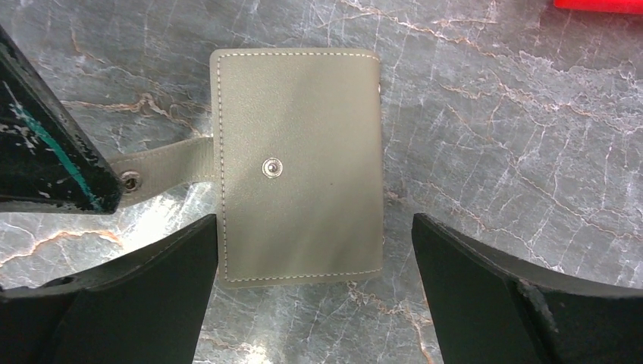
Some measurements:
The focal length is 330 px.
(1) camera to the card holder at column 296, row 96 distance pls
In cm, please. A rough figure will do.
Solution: 14 cm.
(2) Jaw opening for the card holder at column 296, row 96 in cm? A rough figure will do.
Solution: 8 cm.
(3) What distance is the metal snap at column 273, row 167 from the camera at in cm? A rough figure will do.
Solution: 14 cm.
